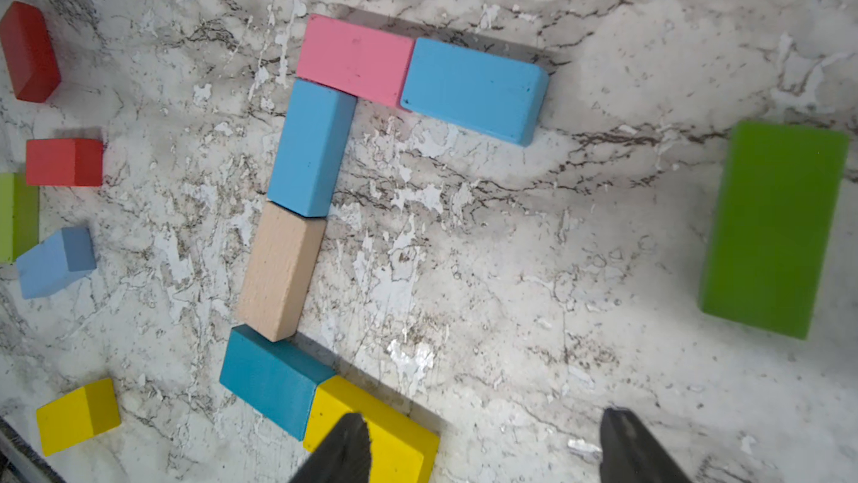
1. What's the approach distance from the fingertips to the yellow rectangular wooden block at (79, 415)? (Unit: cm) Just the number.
11.7
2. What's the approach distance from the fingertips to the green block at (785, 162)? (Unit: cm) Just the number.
6.1
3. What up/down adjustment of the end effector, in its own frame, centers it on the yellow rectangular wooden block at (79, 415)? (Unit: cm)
14.5 down
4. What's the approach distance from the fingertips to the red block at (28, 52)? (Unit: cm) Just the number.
23.9
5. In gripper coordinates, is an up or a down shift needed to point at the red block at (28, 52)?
up
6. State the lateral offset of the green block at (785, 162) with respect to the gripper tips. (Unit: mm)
95 to the right
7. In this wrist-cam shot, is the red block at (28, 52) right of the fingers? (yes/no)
no
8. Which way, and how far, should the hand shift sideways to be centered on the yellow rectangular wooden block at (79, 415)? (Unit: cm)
25.2 to the left
